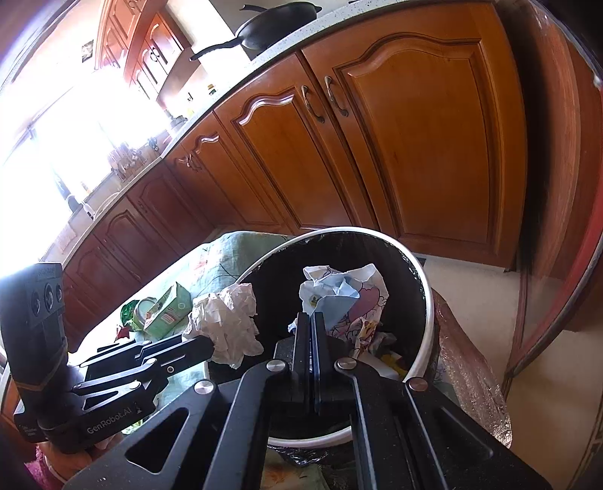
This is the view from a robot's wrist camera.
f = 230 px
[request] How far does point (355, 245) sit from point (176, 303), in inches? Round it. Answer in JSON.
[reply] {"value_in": 10}
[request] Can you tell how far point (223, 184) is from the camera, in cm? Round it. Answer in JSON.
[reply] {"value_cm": 109}
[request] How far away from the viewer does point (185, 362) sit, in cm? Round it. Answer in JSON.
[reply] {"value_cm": 13}
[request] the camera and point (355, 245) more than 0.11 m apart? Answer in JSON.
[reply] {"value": true}
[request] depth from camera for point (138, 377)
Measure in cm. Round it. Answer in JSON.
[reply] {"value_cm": 9}
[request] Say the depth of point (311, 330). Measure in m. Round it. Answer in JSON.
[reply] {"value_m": 0.11}
